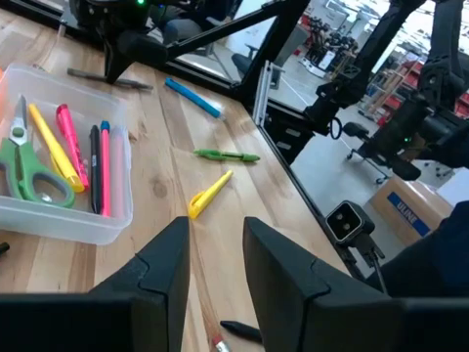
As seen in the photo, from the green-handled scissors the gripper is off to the right.
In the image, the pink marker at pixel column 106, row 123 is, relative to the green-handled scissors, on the right.
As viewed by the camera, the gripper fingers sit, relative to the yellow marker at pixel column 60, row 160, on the right.
